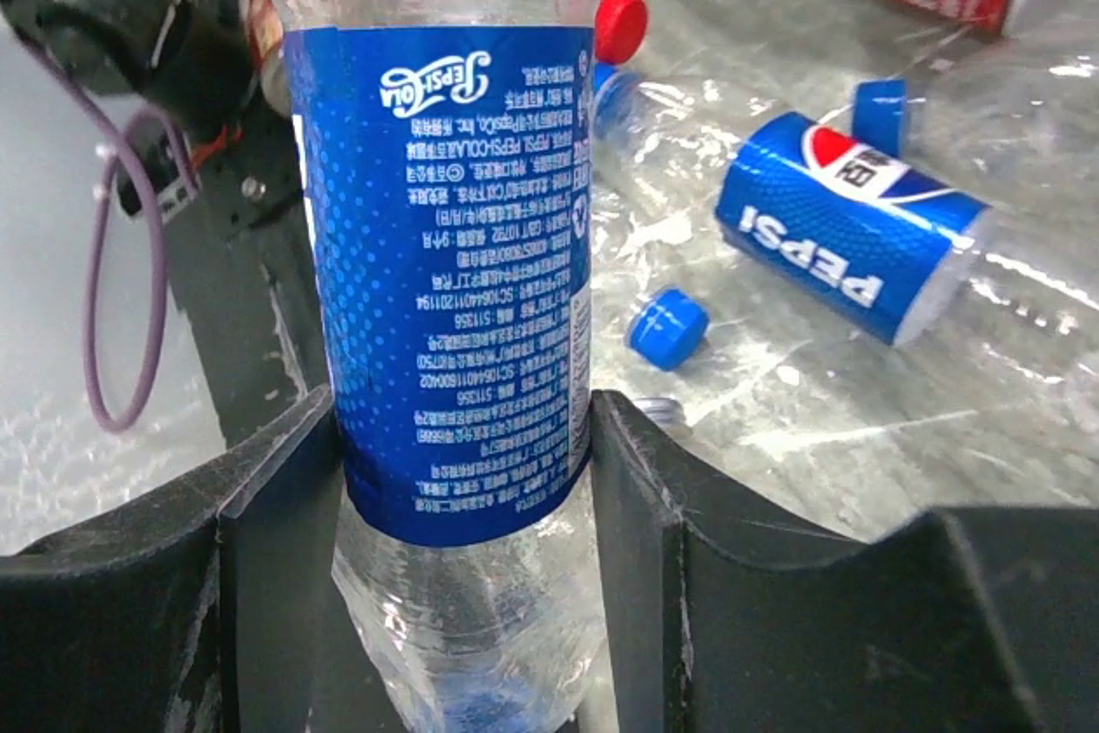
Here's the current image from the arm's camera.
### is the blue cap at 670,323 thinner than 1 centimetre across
no

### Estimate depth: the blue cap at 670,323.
11 inches

